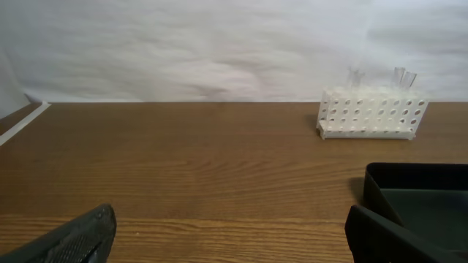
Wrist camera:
1. Tell me the sideways distance I'd have to cover to line up with the black tray at pixel (414, 192).
right 25.5 cm
2. Along the approach direction, how far must the gripper still advance to reach the white perforated plastic rack at pixel (366, 112)?
35.4 cm
3. In gripper-forward terms, how far away is the black tray at pixel (414, 192) from the tips?
20.9 cm
